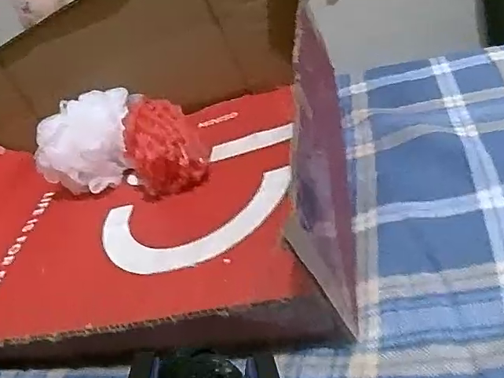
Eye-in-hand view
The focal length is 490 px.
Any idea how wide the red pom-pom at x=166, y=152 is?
Roughly 5cm

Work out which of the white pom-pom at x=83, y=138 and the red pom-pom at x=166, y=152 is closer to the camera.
The red pom-pom

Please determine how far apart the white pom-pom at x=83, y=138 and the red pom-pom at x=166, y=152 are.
Roughly 9cm

